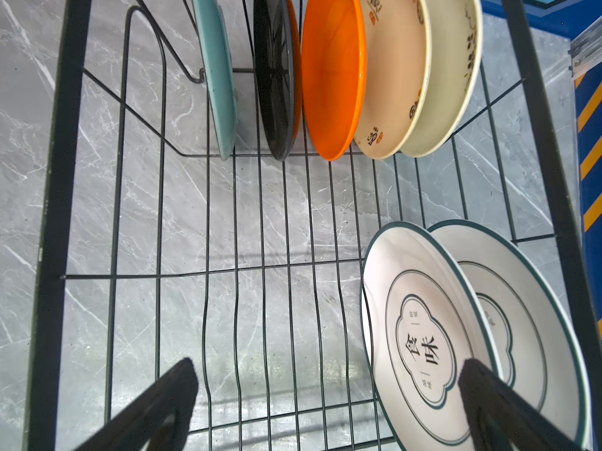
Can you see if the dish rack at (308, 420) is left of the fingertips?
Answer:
yes
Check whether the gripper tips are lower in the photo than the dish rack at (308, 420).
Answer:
no
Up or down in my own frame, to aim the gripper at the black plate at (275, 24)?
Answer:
up
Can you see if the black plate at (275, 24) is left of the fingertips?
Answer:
yes
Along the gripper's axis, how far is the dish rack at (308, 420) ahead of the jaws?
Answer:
approximately 9.5 centimetres
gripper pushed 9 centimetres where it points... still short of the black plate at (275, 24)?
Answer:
yes
